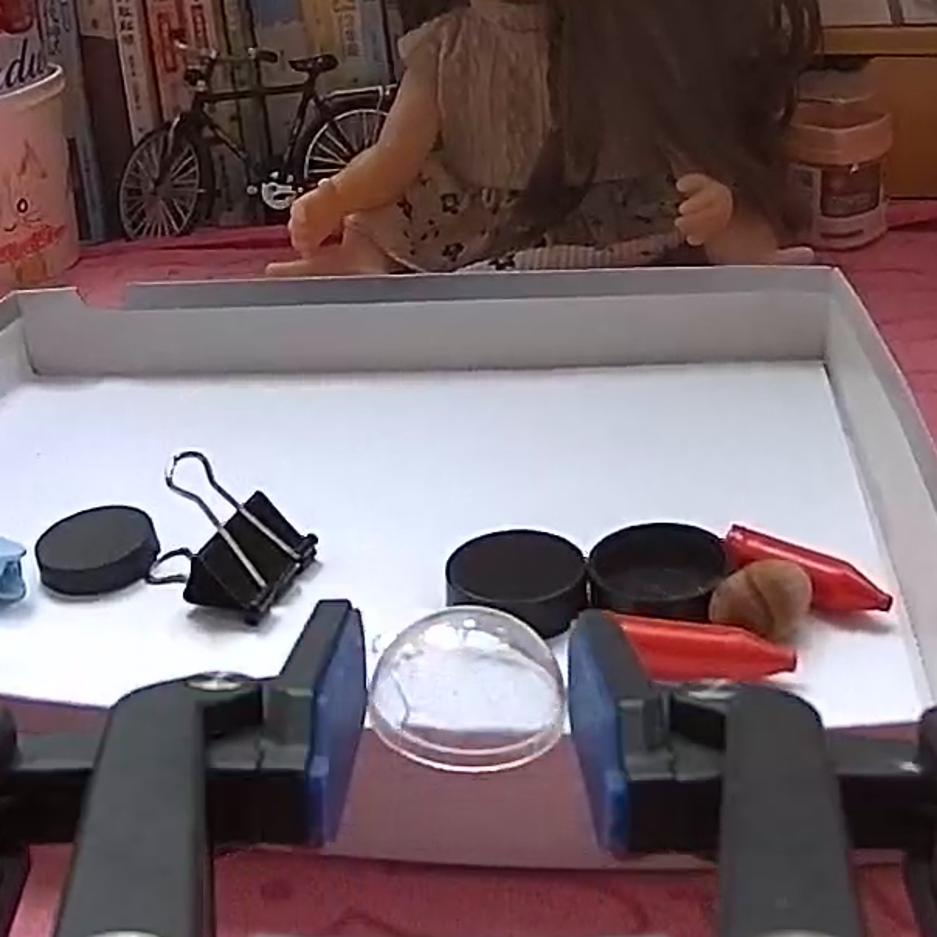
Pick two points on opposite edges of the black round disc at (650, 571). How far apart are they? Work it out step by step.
Physical span ≈ 3.2 cm
Opposite edges: (588, 571), (726, 571)
Span in pixels = 726 - 588 = 138 px
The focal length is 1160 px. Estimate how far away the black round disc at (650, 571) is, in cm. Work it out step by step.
Depth = focal length * physical span / span in pixels = 1160 * 3.2 / 138 = 26.9 cm
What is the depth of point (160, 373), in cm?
41.6
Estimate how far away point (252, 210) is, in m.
0.59
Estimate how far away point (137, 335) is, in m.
0.42
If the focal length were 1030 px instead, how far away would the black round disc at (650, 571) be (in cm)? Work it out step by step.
Depth = focal length * physical span / span in pixels = 1030 * 3.2 / 138 = 23.9 cm
